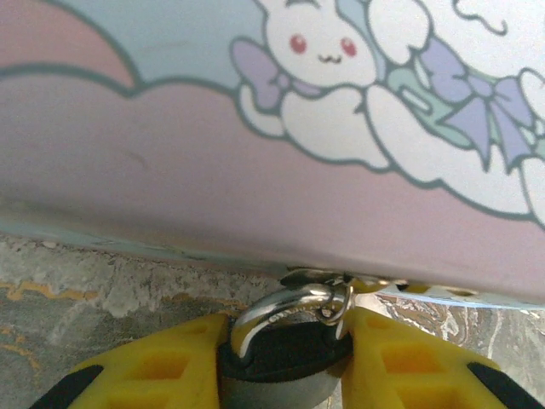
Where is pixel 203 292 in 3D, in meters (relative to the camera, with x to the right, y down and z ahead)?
(-0.020, 0.026, 0.098)

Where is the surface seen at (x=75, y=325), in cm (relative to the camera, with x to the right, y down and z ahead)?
(-5.1, 3.1, 8.6)

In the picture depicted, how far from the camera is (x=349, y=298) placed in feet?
0.232

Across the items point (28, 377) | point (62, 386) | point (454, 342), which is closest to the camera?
point (62, 386)

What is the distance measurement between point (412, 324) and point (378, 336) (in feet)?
0.190

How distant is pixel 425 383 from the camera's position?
5.7cm

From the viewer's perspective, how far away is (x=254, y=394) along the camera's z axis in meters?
0.072

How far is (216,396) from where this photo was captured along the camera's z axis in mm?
70

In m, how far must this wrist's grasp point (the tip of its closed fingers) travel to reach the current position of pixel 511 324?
0.110

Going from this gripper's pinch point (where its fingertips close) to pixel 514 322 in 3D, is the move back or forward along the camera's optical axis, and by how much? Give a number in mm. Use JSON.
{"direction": "forward", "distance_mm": 47}

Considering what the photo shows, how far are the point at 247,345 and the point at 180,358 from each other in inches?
0.56

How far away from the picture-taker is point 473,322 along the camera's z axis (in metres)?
0.132

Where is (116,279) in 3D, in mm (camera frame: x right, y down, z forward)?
(-42, 21, 91)

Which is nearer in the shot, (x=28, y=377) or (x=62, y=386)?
(x=62, y=386)

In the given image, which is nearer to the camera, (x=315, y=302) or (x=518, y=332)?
(x=315, y=302)

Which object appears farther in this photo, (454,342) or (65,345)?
(454,342)

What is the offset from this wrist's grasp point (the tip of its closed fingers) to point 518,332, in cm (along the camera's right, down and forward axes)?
(10.2, 1.9, 4.6)

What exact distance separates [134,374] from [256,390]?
2.6cm

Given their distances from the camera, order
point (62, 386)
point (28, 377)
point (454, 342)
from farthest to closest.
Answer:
point (454, 342), point (28, 377), point (62, 386)

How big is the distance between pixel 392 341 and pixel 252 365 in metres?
0.031

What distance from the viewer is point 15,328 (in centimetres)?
8.1

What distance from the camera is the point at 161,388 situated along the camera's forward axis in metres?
0.058

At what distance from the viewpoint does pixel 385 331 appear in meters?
0.076

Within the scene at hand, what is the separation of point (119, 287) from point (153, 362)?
2.9 centimetres

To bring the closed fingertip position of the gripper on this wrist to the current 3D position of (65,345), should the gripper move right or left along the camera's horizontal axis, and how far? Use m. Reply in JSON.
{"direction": "left", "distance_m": 0.054}

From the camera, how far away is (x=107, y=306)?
8.9cm

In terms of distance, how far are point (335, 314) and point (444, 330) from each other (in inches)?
3.12
